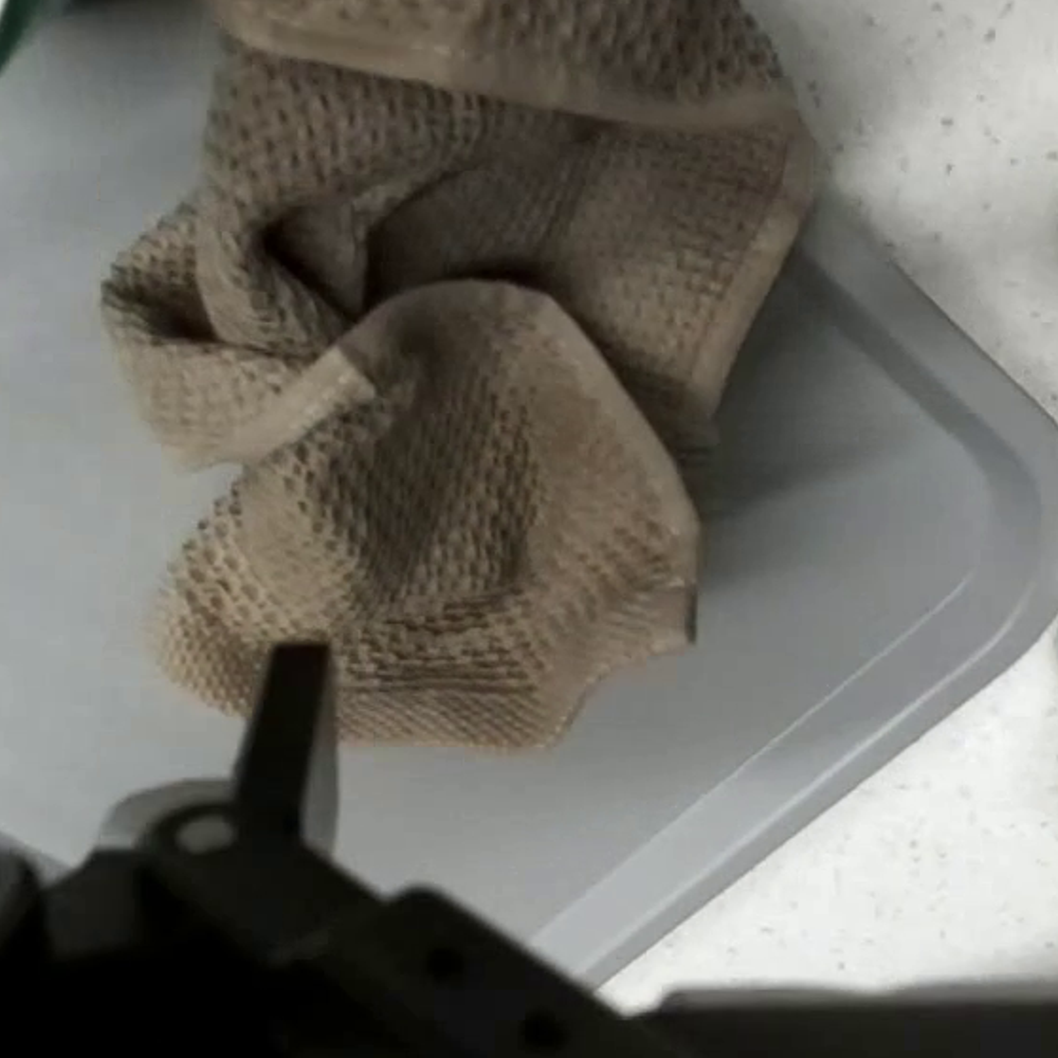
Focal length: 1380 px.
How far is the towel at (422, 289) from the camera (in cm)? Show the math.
True size ≈ 13.3 cm
Edge pixels: (135, 243), (738, 341)
Size in the image = √((738 − 135)² + (341 − 243)²) = 611 px
Depth = focal length × true size ÷ size in the image = 1380 × 13.3 ÷ 611 = 30.0 cm
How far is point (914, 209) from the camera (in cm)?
32.9
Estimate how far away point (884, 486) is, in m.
0.367
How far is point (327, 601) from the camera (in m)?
0.314
